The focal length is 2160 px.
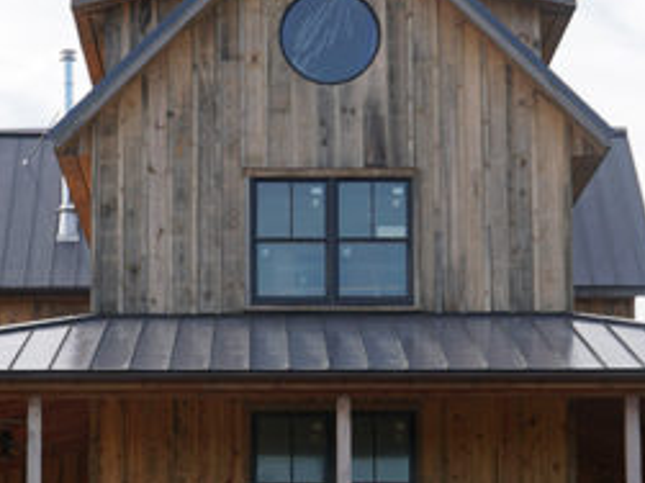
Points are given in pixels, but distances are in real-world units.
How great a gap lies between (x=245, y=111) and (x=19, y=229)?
10.6m

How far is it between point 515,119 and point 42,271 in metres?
11.0

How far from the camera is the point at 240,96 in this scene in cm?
2457

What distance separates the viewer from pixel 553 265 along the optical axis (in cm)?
2437

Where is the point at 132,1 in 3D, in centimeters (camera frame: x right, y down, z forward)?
(-232, -292, 2632)

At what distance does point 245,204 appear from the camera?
24.3 metres

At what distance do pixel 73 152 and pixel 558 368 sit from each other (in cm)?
655

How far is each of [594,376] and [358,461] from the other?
3.20 meters

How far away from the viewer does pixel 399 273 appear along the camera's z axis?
24.3m

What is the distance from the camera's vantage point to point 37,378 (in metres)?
21.1

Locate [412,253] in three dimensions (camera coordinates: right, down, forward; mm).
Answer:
(1011, 130, 24353)

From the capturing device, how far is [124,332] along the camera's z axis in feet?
75.8

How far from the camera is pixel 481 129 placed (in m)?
24.6

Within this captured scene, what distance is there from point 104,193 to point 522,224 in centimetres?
474

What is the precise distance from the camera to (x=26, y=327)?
77.0ft

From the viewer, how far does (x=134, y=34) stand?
86.5 ft

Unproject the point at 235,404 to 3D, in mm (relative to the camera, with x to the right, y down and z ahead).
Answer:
(-946, 1766, 23376)

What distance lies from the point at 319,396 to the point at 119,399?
2.13m
